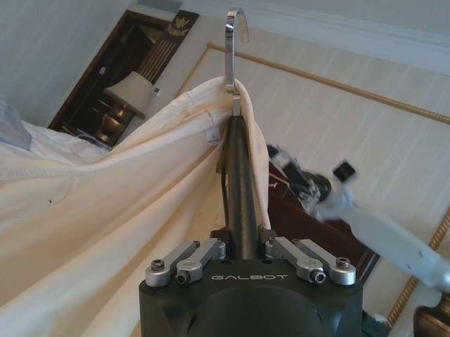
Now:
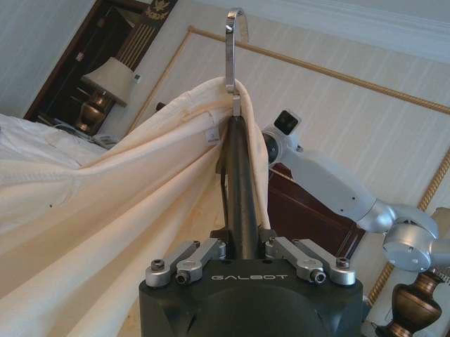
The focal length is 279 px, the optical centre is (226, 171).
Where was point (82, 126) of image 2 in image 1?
[103, 137]
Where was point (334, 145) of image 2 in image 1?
[351, 160]
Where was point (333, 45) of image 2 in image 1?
[351, 61]
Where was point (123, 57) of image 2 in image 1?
[144, 72]
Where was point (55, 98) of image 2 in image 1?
[77, 110]
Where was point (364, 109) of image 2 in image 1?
[382, 124]
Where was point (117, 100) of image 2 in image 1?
[136, 112]
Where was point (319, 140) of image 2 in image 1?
[336, 155]
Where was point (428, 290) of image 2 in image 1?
out of view
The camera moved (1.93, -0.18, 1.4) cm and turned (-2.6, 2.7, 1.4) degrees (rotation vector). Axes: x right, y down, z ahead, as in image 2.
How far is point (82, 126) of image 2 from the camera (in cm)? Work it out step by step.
Match in image 1: (103, 137)
Lens distortion: small
Without the rotation = (103, 137) rotated by (2.6, -2.7, -1.4) degrees = (85, 126)
Parallax in x = 85 - 82 = 3 px, too small to triangulate
Depth: about 245.5 cm
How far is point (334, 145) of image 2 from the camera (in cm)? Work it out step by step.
Match in image 1: (351, 160)
Lens distortion: small
Without the rotation = (351, 160) rotated by (2.6, -2.7, -1.4) degrees = (335, 145)
Parallax in x = 335 - 334 = 1 px, too small to triangulate
Depth: about 192.4 cm
